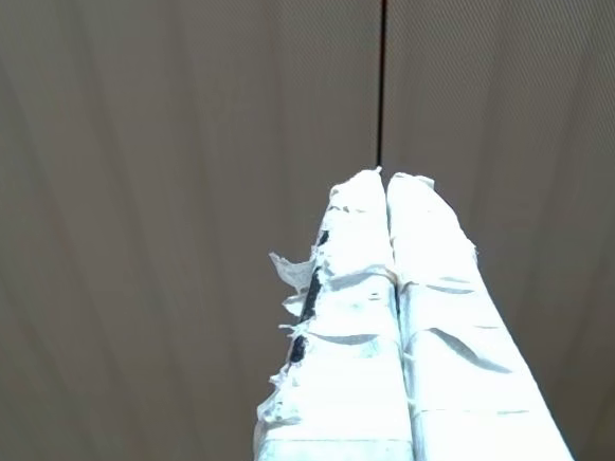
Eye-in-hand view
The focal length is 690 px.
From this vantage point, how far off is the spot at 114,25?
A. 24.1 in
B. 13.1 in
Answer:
B.
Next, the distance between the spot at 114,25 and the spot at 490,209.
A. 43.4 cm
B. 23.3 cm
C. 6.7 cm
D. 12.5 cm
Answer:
B.
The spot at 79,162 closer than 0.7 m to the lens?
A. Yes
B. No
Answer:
A.
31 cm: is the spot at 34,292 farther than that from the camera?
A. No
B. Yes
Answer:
B.
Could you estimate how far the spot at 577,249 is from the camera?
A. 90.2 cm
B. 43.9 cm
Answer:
B.
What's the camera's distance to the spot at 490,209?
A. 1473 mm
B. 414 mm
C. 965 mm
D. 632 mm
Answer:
B.
